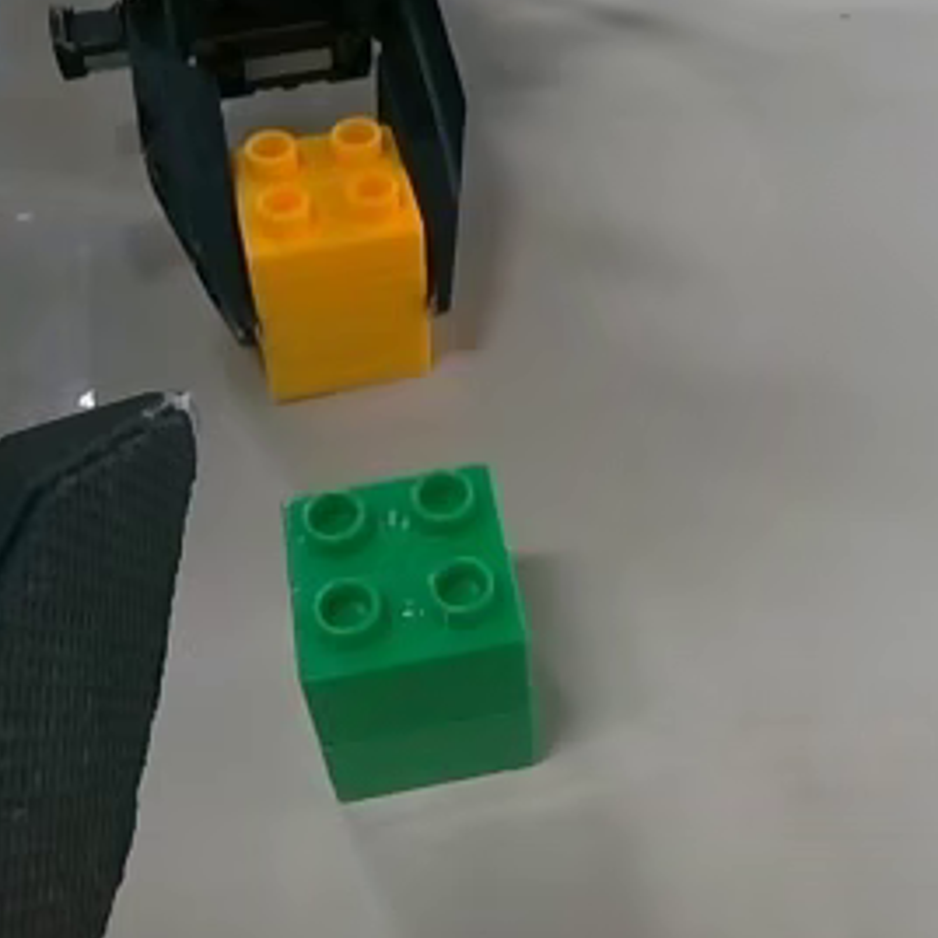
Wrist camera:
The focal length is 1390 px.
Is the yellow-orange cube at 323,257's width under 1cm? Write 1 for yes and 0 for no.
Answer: 0
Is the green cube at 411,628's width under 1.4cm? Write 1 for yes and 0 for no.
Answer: 0
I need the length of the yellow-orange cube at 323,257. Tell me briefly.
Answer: It comes to about 4.7cm.
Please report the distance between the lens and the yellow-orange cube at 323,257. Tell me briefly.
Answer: The yellow-orange cube at 323,257 sits about 23.7cm away.
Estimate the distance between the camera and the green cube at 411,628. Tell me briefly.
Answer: About 18.4cm.
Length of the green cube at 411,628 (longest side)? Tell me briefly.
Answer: Roughly 4.5cm at its longest.
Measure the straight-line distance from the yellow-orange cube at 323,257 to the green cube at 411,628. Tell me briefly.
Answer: I get 7.6cm.
